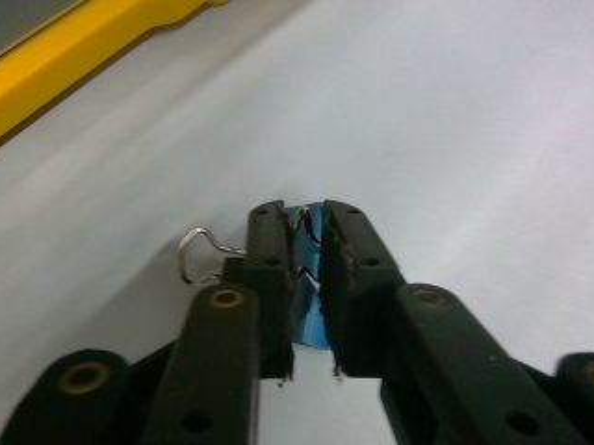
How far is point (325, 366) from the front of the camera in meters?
0.13

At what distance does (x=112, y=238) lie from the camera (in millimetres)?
130

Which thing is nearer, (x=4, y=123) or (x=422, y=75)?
(x=4, y=123)

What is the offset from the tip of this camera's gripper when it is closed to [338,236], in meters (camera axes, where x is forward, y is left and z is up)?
(-0.020, -0.009, 0.004)

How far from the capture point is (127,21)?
0.433ft

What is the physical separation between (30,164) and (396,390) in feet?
0.44

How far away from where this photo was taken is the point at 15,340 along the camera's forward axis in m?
0.12

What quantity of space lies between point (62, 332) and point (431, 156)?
14.6cm

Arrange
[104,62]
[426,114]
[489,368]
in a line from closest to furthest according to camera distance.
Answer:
[489,368] < [104,62] < [426,114]

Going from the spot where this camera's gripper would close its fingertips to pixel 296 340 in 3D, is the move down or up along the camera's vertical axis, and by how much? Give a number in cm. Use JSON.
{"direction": "down", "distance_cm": 2.4}

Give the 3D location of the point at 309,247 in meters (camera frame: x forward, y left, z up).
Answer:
(0.116, -0.003, -0.007)

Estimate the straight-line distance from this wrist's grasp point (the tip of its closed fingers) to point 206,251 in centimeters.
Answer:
3.8

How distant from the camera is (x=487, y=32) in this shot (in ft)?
0.61

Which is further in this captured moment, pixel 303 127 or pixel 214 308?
pixel 303 127

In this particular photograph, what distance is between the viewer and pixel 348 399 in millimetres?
132

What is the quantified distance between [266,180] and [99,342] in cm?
7.7

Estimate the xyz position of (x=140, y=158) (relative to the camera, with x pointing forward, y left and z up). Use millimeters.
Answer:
(139, 56, 23)

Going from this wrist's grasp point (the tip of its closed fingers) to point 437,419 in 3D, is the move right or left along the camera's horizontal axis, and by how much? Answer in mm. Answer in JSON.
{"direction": "right", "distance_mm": 19}

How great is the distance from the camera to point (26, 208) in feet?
0.42

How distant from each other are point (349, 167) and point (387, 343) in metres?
0.09

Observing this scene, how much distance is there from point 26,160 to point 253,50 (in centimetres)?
9.3

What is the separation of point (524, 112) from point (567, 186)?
0.04 m

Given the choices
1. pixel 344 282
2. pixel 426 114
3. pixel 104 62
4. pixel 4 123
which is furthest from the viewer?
pixel 426 114

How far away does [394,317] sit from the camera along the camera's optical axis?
0.07m

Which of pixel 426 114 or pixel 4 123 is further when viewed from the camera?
pixel 426 114

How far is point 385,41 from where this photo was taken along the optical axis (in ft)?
0.57

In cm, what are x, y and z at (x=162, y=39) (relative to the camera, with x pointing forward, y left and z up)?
(15.3, 5.3, 7.1)
